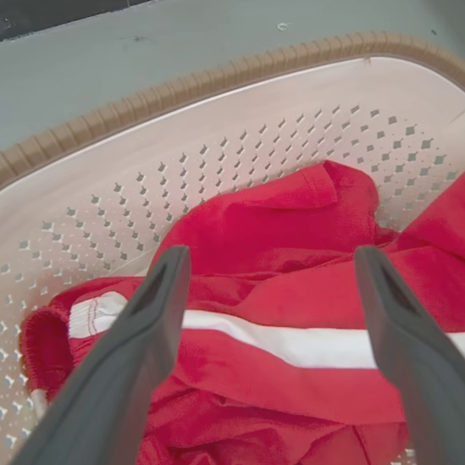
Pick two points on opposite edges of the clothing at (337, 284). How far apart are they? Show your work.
Real size ≈ 17.7 cm
Edges: (300, 171), (394, 456)
Size in the image = √((394 − 300)² + (456 − 171)²) = 300 px
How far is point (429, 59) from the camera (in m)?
0.213
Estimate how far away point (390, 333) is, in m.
0.080
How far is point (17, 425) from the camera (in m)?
0.203
